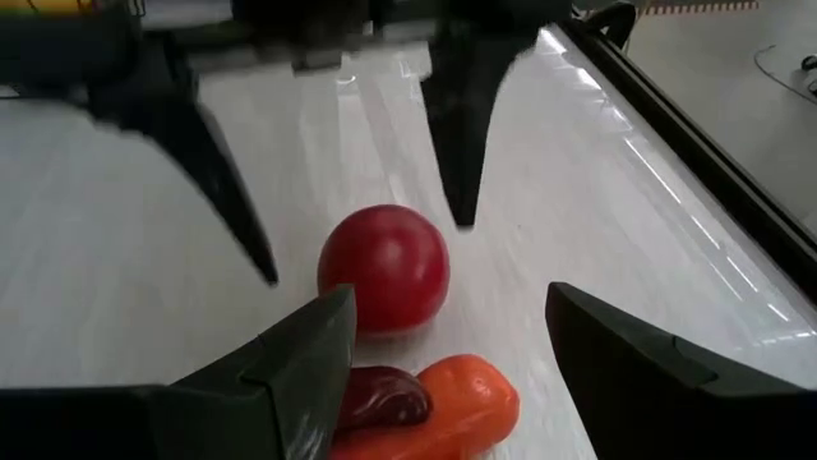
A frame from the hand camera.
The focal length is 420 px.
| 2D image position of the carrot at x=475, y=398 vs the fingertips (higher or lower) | Lower. |
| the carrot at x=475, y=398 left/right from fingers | 1.6 cm to the right. |
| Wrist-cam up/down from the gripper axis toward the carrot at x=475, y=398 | Down. |
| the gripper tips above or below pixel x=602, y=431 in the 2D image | Above. |
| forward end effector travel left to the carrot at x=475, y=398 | 4.5 cm. |
